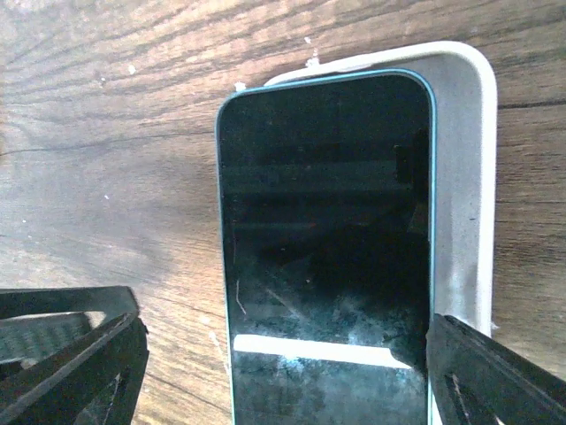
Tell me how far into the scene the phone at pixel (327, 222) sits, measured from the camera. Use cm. 10.8
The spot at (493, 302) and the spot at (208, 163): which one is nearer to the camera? spot at (493, 302)
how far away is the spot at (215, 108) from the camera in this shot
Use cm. 14.6
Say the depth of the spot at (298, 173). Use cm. 11.0
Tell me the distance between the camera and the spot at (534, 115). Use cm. 9.1
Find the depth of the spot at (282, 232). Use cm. 11.5
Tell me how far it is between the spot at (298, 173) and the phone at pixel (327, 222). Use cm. 1.8
